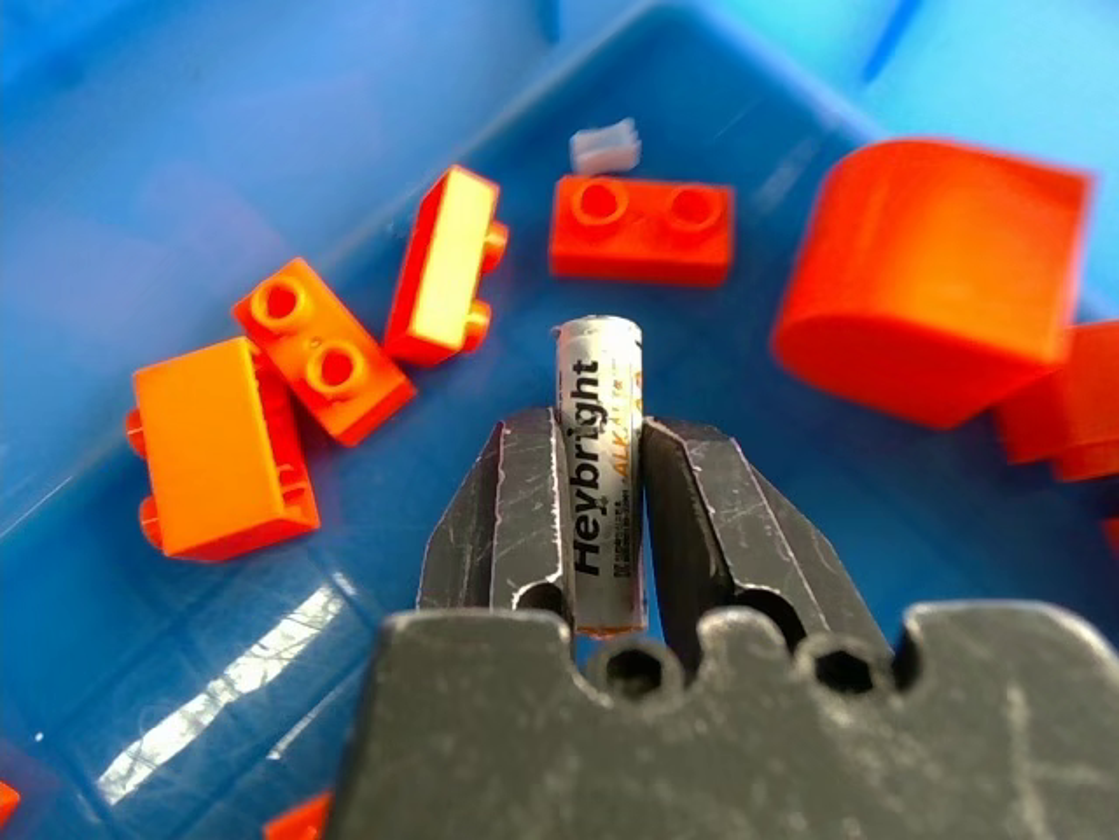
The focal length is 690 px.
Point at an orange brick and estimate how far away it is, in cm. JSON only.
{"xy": [333, 363], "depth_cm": 12.5}
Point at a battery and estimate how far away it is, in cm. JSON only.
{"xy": [597, 345], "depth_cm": 10.2}
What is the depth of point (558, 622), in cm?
5.1
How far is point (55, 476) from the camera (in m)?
0.132
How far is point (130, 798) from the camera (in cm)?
12.3
